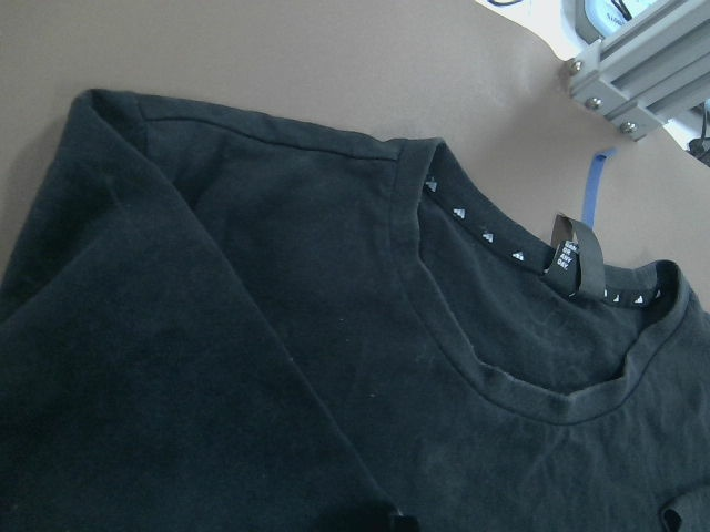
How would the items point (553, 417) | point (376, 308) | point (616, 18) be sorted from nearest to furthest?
1. point (376, 308)
2. point (553, 417)
3. point (616, 18)

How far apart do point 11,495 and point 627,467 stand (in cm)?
27.7

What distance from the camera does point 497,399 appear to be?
0.243m

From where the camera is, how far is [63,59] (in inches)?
7.93

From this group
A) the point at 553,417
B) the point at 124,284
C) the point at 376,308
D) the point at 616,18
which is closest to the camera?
the point at 124,284

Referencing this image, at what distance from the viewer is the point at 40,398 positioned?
0.162 m

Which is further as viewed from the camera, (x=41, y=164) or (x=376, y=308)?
(x=376, y=308)

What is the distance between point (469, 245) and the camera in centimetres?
26.4

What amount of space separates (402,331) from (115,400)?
0.387 feet

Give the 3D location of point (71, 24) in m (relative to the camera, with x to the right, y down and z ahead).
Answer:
(-0.114, -0.098, 0.207)

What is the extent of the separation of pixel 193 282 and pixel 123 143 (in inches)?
2.30

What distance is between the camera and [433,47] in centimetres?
29.3

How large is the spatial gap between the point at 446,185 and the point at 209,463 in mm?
170

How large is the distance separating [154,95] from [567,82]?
0.255m

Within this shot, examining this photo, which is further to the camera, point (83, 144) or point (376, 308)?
point (376, 308)

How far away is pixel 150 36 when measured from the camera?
22.0 centimetres

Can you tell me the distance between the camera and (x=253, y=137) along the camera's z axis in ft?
0.727

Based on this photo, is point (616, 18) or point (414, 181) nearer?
point (414, 181)

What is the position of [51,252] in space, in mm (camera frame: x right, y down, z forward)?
(-104, -6, 176)

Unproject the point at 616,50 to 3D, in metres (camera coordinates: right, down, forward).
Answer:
(0.155, -0.130, 0.306)

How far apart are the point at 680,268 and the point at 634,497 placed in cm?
14.0

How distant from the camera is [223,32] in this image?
0.776 feet

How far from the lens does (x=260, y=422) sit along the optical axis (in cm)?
18.4
